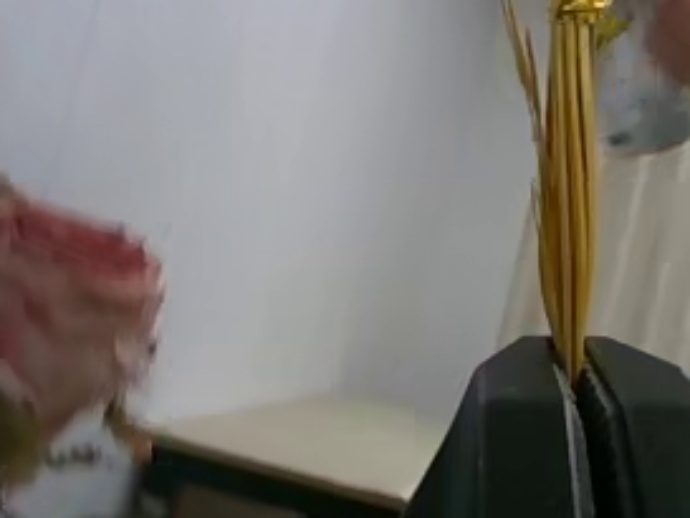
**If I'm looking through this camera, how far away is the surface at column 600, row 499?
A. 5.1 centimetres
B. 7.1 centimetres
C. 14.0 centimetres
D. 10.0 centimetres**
B.

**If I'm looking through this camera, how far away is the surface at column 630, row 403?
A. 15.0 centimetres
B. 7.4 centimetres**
B.

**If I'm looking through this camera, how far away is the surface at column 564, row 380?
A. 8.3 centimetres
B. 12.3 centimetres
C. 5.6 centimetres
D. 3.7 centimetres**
A.

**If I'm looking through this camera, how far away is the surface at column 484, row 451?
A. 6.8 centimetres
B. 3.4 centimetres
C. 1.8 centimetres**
A.

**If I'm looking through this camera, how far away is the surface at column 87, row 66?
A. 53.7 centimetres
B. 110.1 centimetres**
B.

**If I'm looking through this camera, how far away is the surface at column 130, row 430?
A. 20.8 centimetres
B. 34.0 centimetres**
A.

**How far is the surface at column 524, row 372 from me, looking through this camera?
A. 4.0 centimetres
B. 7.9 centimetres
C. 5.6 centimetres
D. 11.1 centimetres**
B.

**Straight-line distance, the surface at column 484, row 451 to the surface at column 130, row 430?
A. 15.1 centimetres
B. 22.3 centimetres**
A.

